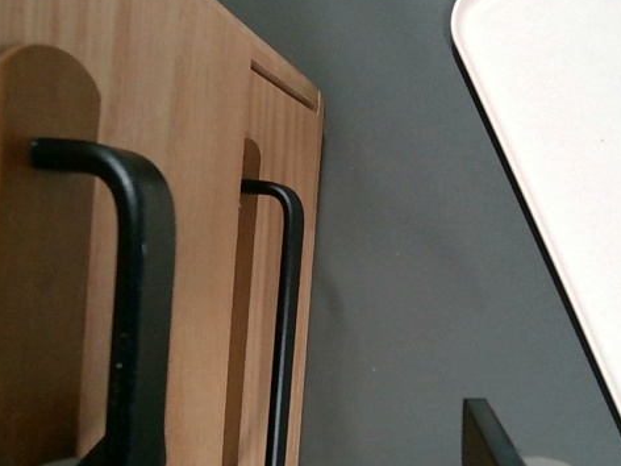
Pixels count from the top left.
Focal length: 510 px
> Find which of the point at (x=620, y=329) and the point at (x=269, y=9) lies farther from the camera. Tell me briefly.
The point at (x=269, y=9), by depth.
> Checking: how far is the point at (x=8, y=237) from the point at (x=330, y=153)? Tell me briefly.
Straight line: 28.0cm.
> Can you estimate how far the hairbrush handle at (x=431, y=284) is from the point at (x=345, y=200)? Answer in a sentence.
I can't spot any hairbrush handle.
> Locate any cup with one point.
I don't see the cup anywhere in the frame.
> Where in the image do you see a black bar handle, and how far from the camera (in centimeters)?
(x=141, y=312), 11.5cm
